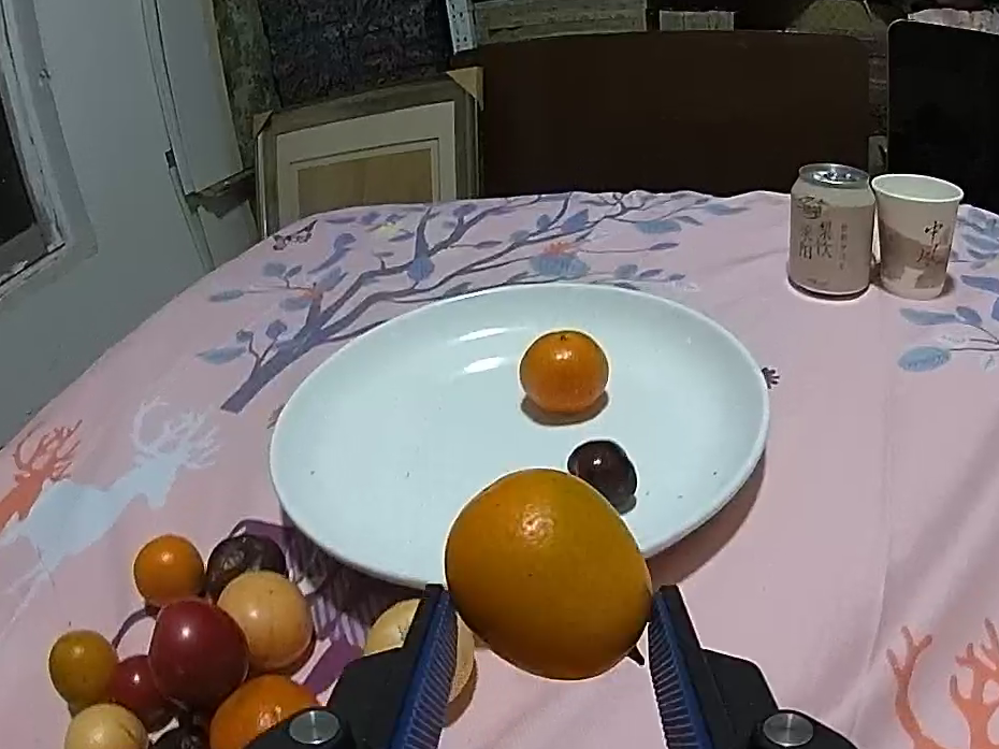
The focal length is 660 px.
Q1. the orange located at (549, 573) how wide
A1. 3.4 cm

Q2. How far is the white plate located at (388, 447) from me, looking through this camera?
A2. 35.9 cm

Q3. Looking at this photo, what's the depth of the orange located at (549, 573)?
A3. 10.9 cm

